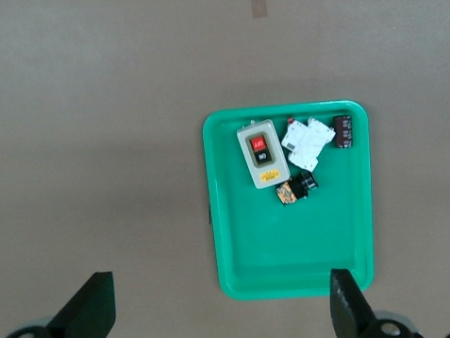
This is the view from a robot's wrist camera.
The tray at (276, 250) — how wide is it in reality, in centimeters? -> 26.5 centimeters
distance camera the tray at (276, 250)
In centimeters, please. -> 64.3 centimeters
